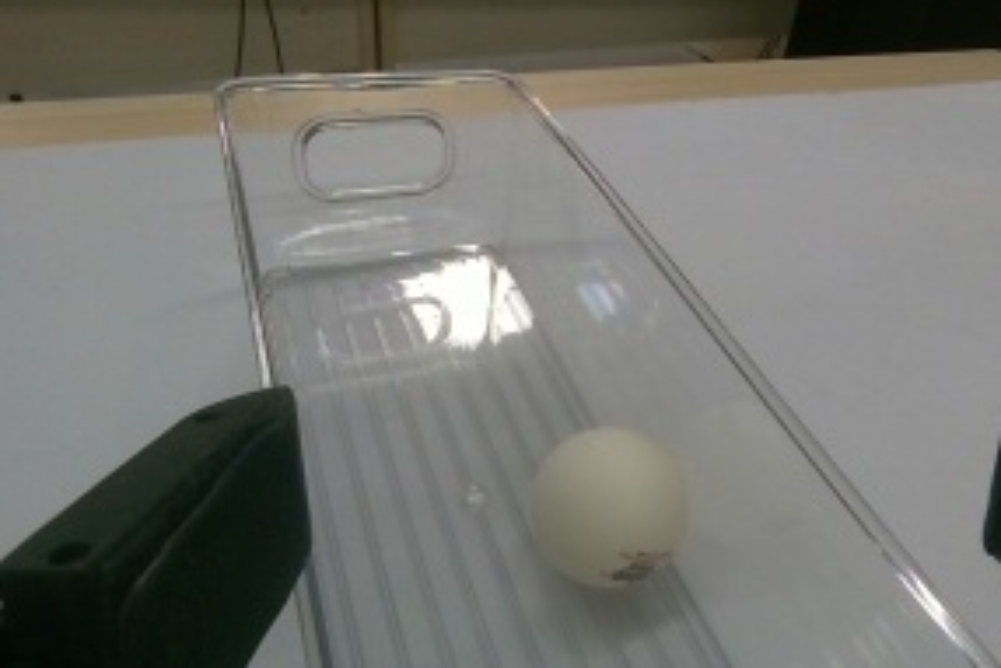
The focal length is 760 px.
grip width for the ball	0.039 meters
